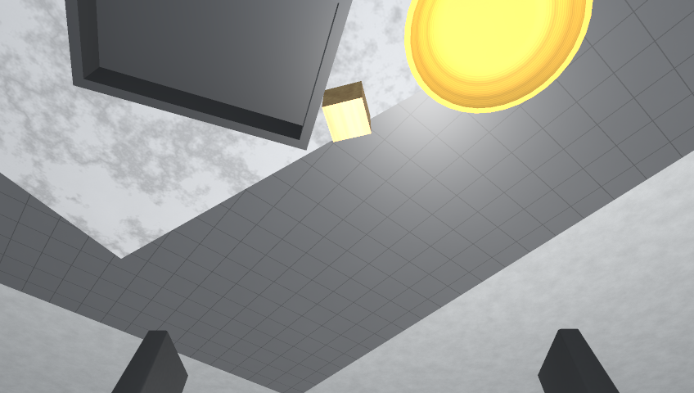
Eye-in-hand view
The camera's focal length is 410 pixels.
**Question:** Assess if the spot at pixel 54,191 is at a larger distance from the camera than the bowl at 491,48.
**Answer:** yes

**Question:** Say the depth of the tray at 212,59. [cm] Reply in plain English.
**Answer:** The camera is 22.1 centimeters from the tray at 212,59.

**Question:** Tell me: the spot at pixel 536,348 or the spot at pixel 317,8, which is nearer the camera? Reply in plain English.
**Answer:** The spot at pixel 317,8 is in front.

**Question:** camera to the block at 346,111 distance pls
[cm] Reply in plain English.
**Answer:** It's about 21.8 centimeters away.

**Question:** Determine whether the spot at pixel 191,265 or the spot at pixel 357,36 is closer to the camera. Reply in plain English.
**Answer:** The spot at pixel 357,36 is closer to the camera.

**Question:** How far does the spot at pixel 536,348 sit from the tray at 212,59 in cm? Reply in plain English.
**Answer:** Around 200.0 centimeters.

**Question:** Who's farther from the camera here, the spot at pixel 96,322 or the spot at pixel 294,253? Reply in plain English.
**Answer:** Probably the spot at pixel 96,322.

